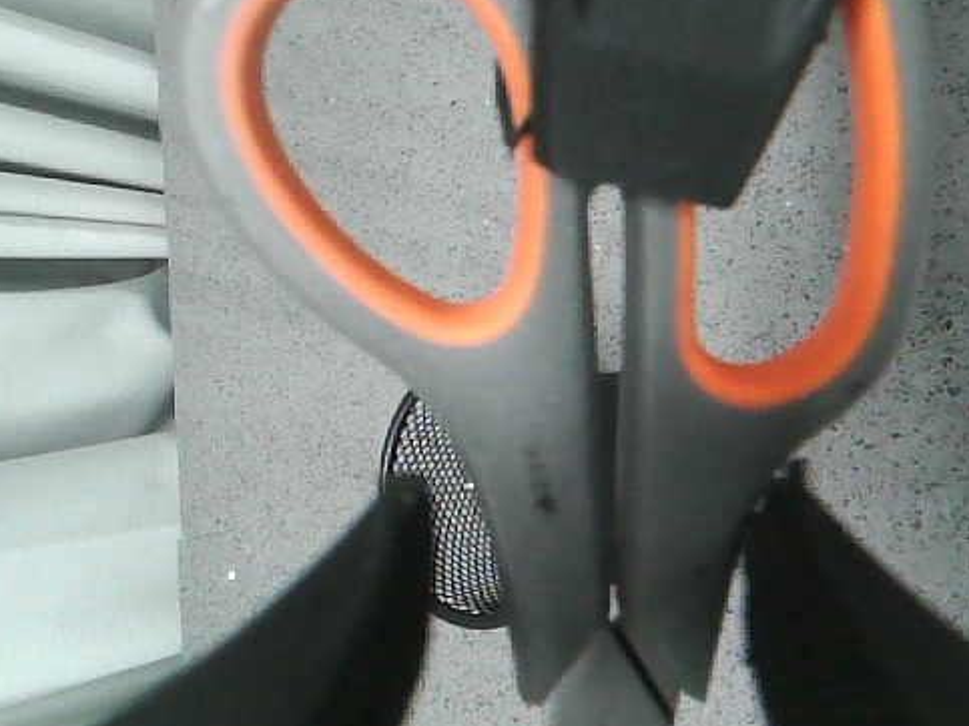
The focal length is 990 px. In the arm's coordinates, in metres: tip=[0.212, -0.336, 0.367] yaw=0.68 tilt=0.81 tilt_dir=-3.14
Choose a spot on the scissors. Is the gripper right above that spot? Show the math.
Scissors: at (556, 430)
Going straight down, the gripper lands at: (591, 548)
Error right in the picture: about 0.009 m (as if seen from straight overhead; perspective puts the point's pixel left of the landing spot)
Error up in the picture: about 0.014 m
Picture right, in the arm's axes = (cos(yaw), sin(yaw)) = (cos(0.68), sin(0.68)) = (0.778, 0.629)
Picture up, in the arm's axes = (-sin(yaw), cos(yaw)) = (-0.629, 0.778)
Move = error right * picture right + error up * picture up = 0.009 * (0.778, 0.629) + 0.014 * (-0.629, 0.778) = (-0.002, 0.017) m
Target = tip + move = (0.212, -0.336) + (-0.002, 0.017) = (0.210, -0.319) m
Distance to move = sqrt((-0.002)^2 + 0.017^2) = 0.017 m
Lined up (within 0.02 m)? 0.017 < 0.02, so yes
